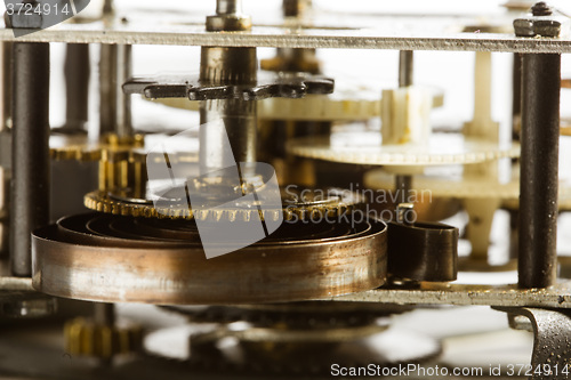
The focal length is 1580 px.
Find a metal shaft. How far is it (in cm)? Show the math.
Location: (539, 170)
Endpoints: (537, 286), (541, 54)
Apparent size = √((541 − 537)² + (286 − 54)²) = 232 px
Physical size ≈ 2.2 cm
Depth = focal length × physical size ÷ apparent size = 1580 × 2.2 ÷ 232 = 15.0 cm
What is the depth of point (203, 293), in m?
0.136
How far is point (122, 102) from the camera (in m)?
0.194
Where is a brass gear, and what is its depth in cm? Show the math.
Location: (230, 213)
Endpoints: (88, 207), (362, 202)
Apparent size = √((362 − 88)² + (207 − 202)²) = 274 px
Physical size ≈ 2.5 cm
Depth = focal length × physical size ÷ apparent size = 1580 × 2.5 ÷ 274 = 14.4 cm
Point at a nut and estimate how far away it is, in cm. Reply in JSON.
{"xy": [537, 26], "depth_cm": 14.4}
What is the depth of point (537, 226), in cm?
14.9
